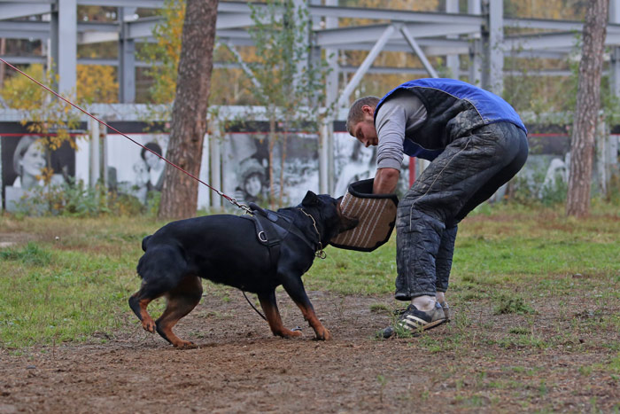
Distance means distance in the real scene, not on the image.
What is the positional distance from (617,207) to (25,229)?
14152 mm

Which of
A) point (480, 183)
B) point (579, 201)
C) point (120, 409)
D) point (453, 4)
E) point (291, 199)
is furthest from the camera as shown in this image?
point (453, 4)

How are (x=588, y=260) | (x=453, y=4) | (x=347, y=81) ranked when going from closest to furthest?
(x=588, y=260), (x=453, y=4), (x=347, y=81)

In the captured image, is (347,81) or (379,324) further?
(347,81)

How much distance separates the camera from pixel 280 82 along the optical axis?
17.8 m

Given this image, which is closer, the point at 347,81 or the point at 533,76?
the point at 533,76

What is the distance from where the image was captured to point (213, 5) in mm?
13812

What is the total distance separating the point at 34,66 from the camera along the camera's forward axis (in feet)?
109

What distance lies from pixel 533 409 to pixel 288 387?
1162mm

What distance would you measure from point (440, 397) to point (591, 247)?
8189 mm

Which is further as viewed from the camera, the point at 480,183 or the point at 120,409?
the point at 480,183

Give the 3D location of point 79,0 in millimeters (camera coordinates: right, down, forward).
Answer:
(-6684, -5979, 21875)

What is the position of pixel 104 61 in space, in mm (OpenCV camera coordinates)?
(-8554, -6060, 31500)

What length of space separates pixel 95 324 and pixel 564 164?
61.1ft

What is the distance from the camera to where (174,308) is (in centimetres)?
529

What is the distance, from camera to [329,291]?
7.76 m

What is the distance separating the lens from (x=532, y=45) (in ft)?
85.2

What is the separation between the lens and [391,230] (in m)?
5.51

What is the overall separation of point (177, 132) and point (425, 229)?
9642mm

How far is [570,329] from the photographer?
516 centimetres

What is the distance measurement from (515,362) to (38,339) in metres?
3.28

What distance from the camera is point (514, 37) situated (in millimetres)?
23469

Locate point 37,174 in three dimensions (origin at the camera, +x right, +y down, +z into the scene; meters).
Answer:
(-6.22, -0.75, 17.23)
